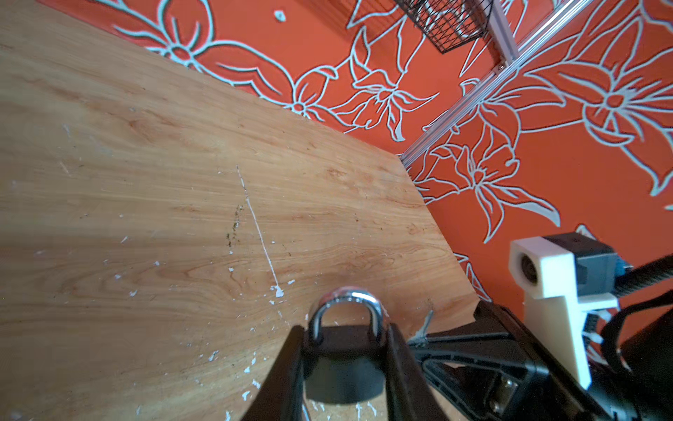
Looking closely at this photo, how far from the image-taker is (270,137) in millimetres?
421

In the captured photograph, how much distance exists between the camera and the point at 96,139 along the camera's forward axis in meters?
0.238

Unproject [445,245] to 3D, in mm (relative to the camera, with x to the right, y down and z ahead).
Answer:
(284, 111, 651)

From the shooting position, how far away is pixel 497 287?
0.646 meters

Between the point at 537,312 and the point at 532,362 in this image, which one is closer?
the point at 532,362

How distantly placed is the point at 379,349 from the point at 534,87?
2.654 ft

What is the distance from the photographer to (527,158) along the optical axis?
623 millimetres

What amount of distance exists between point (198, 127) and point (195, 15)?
176mm

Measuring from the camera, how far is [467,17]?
513 millimetres

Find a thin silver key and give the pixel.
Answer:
[424, 325]

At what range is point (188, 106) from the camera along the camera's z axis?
339 mm

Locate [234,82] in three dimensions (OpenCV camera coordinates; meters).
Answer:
(-0.209, -0.217, 0.459)

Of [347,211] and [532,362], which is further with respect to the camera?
[347,211]

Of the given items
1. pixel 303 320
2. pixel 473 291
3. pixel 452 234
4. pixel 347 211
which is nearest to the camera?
pixel 303 320

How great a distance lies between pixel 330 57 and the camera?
0.490 m

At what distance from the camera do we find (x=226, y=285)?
0.241m

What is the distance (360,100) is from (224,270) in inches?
19.77

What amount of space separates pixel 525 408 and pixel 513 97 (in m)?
0.731

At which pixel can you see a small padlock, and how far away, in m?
[344,360], 0.075 m
